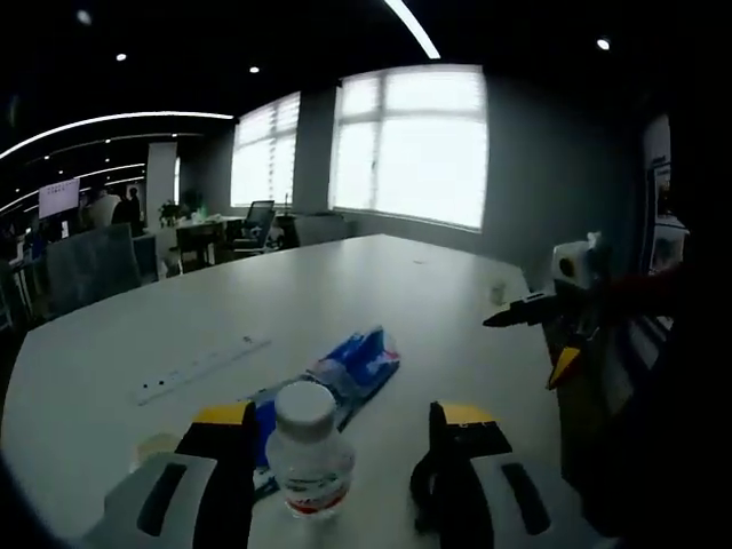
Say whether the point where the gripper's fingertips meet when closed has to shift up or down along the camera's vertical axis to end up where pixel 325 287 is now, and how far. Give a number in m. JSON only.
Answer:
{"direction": "up", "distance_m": 0.057}

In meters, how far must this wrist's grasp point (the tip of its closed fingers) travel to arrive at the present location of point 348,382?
0.241

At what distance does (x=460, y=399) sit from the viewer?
32.6 centimetres

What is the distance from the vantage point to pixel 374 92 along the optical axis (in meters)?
2.011

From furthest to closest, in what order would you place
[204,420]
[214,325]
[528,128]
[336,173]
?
[336,173] > [528,128] > [214,325] > [204,420]

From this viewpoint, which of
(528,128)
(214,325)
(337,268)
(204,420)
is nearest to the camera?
(204,420)

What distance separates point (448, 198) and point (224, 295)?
2.025 meters

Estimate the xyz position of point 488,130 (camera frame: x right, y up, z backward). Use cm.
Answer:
(113.8, 138.0, -154.2)

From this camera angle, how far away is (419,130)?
1.929m

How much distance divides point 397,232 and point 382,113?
1328 mm

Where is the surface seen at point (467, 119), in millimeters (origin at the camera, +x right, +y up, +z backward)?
(994, 1548, -1637)

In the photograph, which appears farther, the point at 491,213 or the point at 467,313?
the point at 491,213

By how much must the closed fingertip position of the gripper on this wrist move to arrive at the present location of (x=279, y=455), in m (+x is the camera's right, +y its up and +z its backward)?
(-0.049, -0.059, -0.003)

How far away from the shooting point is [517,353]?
42.4 cm

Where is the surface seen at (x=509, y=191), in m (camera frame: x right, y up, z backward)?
(1.273, 0.825, -1.625)

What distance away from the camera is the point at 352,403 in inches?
12.60

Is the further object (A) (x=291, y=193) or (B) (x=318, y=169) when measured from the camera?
(A) (x=291, y=193)

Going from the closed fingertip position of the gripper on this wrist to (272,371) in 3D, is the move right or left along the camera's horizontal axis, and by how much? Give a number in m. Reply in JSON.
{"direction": "left", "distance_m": 0.142}

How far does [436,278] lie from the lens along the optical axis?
826 millimetres

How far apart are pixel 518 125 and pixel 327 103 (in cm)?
215.4

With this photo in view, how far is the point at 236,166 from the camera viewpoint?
361.5 cm

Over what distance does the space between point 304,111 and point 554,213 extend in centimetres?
306.4

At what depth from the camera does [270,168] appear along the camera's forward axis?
316.4 cm

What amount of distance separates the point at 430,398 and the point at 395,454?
0.376 feet

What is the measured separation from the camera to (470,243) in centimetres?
196.0

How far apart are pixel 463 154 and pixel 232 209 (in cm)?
379.7

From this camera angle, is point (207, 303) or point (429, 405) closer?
point (429, 405)
